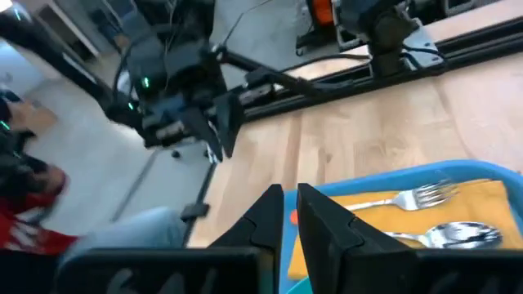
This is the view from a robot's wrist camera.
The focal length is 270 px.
- After spinning the image a full circle, would the spoon seen at <460, 235> lie left or right of centre?
- right
- Are both of these false from the camera's view: 'the fork seen at <423, 197> is right of the gripper' and 'the gripper is left of the fork seen at <423, 197>'?
- no
